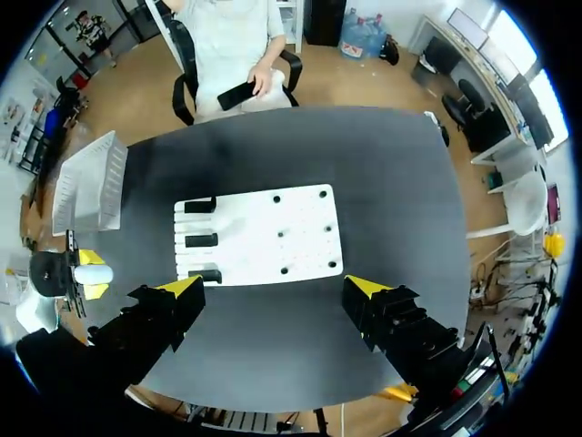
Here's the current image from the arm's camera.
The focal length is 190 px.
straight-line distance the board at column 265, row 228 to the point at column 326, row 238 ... 10.5 cm
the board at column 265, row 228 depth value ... 32.3 cm
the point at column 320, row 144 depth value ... 35.8 cm
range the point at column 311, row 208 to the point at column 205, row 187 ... 20.2 cm
